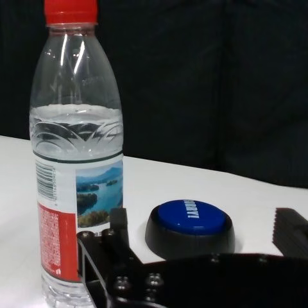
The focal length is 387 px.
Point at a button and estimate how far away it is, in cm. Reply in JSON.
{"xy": [190, 226], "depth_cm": 35.5}
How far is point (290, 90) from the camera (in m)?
0.515
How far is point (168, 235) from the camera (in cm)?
36.0
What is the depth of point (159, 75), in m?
0.598
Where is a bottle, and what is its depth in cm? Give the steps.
Location: (76, 161)
Edges: (34, 154), (122, 154)
Size in the image = 122 - 34 = 88 px
Real size ≈ 5.9 cm
Distance from the camera = focal length * real size / size in the image = 387 * 5.9 / 88 = 25.9 cm
